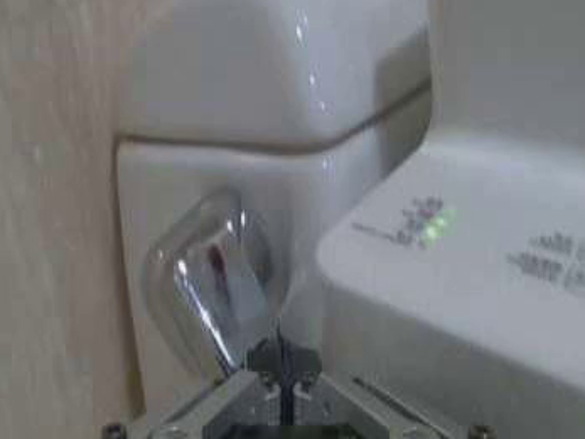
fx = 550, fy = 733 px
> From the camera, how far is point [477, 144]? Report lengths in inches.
8.3 in.
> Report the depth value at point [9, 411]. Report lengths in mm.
301 mm.
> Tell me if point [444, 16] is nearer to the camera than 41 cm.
Yes.
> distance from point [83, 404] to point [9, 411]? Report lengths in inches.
1.9 in.
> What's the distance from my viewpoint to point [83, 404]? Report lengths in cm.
33.9 cm.
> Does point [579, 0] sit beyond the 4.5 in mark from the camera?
Yes.
